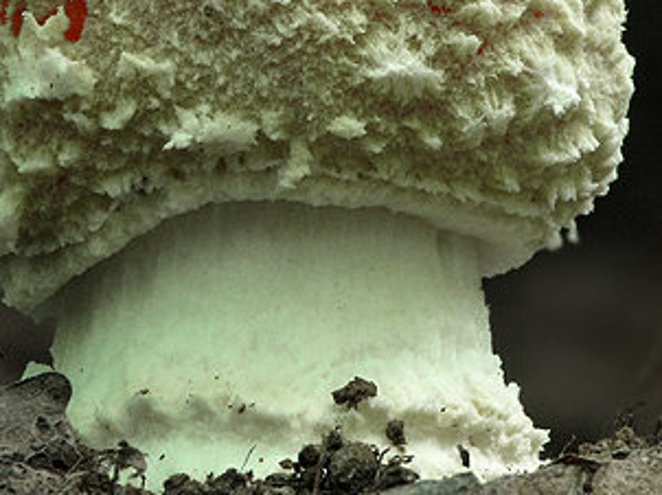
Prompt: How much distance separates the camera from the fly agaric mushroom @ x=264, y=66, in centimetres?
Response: 14.6

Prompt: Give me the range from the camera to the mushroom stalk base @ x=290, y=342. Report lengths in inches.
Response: 6.0

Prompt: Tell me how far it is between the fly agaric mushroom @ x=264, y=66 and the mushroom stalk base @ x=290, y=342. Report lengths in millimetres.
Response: 22

